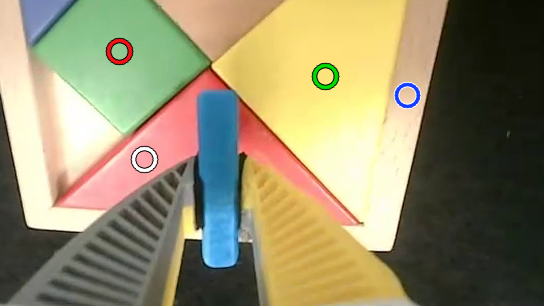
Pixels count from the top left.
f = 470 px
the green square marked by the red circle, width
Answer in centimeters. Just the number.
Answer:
3.7
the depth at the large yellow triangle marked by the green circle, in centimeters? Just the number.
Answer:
13.3
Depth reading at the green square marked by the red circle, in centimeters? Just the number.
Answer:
13.4
